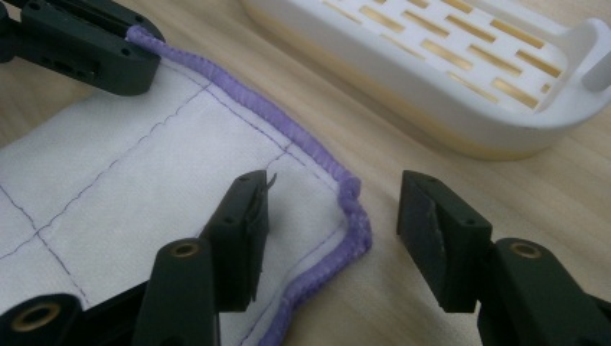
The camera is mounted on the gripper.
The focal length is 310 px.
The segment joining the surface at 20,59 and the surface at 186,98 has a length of 107mm.
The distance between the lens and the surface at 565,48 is 121mm.
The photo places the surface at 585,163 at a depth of 118mm.
